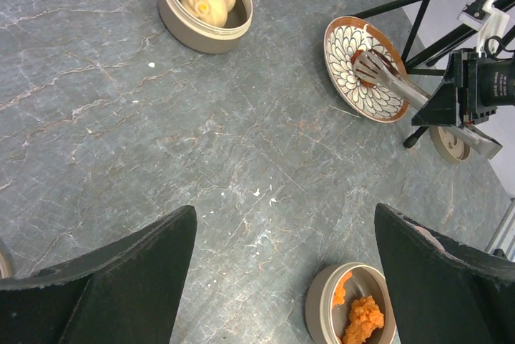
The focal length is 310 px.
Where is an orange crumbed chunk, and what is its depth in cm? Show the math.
Position in the image: (366, 318)
Edge pixels: (349, 317), (382, 326)
Apparent span = sqrt((382 - 349)^2 + (326 - 317)^2) = 34 px
Physical span ≈ 4.3 cm
Depth = focal length * physical span / apparent span = 310 * 4.3 / 34 = 39.2 cm
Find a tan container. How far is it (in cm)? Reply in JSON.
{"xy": [212, 39], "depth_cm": 38.5}
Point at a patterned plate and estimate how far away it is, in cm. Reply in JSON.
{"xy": [351, 35], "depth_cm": 57.0}
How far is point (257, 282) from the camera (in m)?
0.368
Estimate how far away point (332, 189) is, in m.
0.469
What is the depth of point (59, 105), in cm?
31.2
